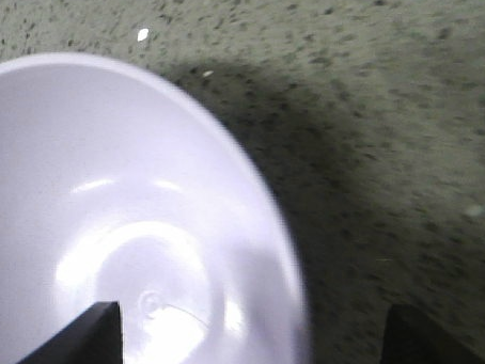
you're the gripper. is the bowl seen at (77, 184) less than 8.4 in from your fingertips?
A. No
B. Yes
B
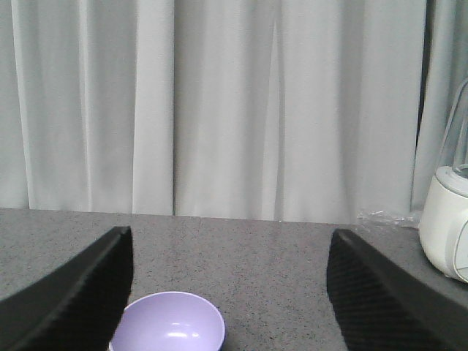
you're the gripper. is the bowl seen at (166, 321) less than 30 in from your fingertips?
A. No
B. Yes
B
